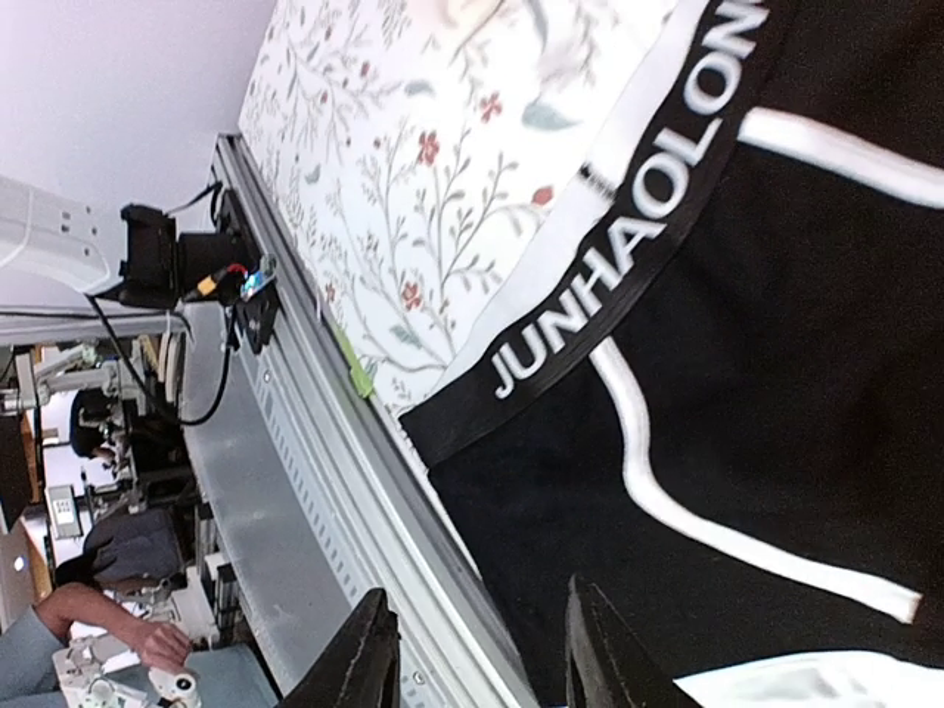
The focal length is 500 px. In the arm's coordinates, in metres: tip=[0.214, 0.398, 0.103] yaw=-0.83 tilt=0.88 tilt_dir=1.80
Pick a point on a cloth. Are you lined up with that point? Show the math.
Cloth: pixel (702, 431)
Going straight down, the gripper lands at: (677, 492)
Error right in the image: about 0.008 m
Error up in the image: about 0.022 m
Image right, in the arm's axes = (cos(yaw), sin(yaw)) = (cos(-0.83), sin(-0.83)) = (0.675, -0.738)
Image up, in the arm's axes = (-sin(yaw), cos(yaw)) = (0.738, 0.675)
Move = error right * image right + error up * image up = 0.008 * (0.675, -0.738) + 0.022 * (0.738, 0.675) = (0.022, 0.009) m
Goal = tip + move = (0.214, 0.398) + (0.022, 0.009) = (0.236, 0.407) m
Distance to move = sqrt(0.022^2 + 0.009^2) = 0.024 m
Lined up (within 0.02 m)? 0.024 >= 0.02, so no
